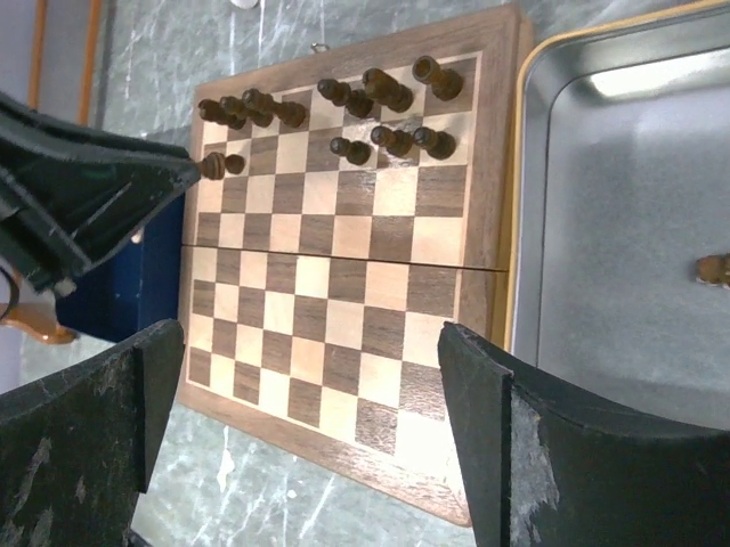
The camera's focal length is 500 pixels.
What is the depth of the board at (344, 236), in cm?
33.6
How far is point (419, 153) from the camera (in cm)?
29.6
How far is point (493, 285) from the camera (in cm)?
26.6
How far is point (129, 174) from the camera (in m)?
0.26
